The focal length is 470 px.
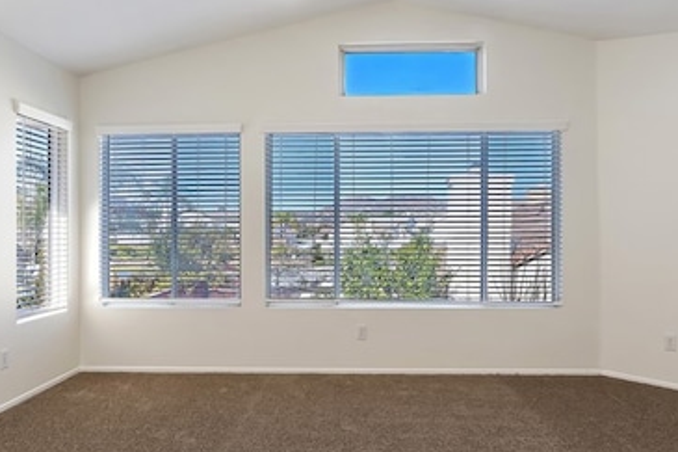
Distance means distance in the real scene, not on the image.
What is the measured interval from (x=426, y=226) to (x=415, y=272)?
406 mm

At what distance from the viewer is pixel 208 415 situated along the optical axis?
307 centimetres

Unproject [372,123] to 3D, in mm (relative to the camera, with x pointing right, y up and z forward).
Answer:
(274, 853, 3982)

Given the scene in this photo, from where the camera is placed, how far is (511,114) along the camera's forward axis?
3.94 meters

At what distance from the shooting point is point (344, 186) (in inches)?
159

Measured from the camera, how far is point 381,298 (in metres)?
4.05

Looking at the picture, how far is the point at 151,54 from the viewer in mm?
3943

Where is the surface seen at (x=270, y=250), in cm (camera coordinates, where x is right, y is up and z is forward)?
(-59, -21, 404)

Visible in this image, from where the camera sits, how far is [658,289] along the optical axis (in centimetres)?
370

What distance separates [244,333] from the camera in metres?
3.98

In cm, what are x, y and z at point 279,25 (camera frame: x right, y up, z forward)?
(-50, 167, 394)

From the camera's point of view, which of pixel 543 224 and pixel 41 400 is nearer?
pixel 41 400

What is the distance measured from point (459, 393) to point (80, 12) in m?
3.71

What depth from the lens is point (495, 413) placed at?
10.2ft

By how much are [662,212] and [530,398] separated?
1.76 metres

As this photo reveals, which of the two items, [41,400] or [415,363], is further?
[415,363]

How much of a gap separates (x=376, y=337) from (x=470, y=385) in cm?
82

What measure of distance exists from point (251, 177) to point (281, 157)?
31 centimetres

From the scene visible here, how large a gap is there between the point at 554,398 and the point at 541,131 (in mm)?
2093

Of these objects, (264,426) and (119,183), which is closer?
(264,426)

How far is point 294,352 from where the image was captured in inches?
157
